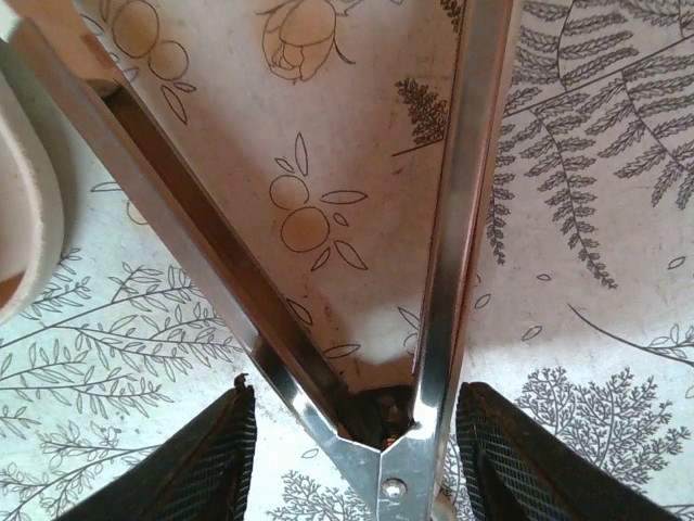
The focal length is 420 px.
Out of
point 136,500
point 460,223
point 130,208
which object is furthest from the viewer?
point 130,208

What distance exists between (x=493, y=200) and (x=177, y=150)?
0.255 ft

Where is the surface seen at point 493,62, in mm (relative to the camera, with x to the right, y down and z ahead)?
(27, -37, 78)

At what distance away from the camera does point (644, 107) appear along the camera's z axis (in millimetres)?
93

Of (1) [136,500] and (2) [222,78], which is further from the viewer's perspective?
(2) [222,78]

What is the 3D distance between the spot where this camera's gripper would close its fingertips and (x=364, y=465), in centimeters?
1.9

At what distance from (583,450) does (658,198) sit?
0.069 meters

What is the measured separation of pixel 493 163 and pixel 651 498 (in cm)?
10.7

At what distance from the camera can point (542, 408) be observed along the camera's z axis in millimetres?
113

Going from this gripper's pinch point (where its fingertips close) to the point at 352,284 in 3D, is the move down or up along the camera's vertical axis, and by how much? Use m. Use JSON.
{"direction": "up", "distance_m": 0.027}

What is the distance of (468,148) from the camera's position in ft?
0.270

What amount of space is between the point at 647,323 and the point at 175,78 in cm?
13.1

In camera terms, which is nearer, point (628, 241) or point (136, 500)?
point (136, 500)

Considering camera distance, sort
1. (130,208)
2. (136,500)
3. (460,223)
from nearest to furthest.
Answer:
(136,500)
(460,223)
(130,208)

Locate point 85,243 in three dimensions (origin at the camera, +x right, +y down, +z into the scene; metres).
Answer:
(-0.070, -0.006, 0.112)

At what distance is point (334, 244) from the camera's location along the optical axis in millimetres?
106

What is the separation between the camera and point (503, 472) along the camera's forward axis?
0.238ft

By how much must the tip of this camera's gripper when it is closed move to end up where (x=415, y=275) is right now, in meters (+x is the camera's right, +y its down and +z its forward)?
(0.015, -0.029, 0.011)

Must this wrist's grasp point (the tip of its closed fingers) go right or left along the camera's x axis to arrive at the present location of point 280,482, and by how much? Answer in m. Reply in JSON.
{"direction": "left", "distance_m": 0.022}

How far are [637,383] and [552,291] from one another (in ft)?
0.113

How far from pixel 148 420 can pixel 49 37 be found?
0.099 m

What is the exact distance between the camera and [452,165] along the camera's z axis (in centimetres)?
8.4

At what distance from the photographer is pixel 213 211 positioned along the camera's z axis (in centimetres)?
10.4

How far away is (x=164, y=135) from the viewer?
100 millimetres

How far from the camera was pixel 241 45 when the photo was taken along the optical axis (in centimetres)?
9.7

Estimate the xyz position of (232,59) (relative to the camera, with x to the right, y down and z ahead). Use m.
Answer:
(-0.027, -0.048, 0.098)
